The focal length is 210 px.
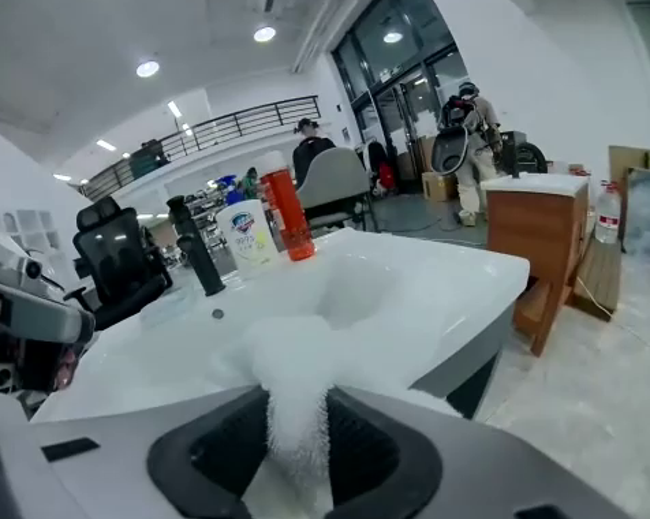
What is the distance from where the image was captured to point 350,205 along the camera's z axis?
133.0 centimetres

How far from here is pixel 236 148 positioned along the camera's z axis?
5305 mm

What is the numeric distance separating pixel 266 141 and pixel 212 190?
2.168 m

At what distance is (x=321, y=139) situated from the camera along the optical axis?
3.873 feet

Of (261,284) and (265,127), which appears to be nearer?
(261,284)

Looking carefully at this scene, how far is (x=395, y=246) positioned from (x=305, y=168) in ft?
3.359

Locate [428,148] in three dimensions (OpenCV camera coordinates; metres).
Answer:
(2.178, -2.345, 3.966)

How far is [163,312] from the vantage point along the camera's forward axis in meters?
0.320

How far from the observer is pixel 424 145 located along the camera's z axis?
403.2 cm

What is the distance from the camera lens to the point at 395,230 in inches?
91.46

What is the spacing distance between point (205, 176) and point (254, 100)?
8.876 feet

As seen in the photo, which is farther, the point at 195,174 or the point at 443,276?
the point at 195,174

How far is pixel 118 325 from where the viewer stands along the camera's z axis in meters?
0.340

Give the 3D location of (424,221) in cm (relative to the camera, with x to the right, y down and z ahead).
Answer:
(116.9, -45.5, 236.6)

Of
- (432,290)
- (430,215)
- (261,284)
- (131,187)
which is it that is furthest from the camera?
(131,187)

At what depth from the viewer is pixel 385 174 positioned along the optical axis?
485.7cm

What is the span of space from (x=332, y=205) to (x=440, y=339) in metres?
1.275

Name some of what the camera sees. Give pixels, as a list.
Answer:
- towel [295,348]
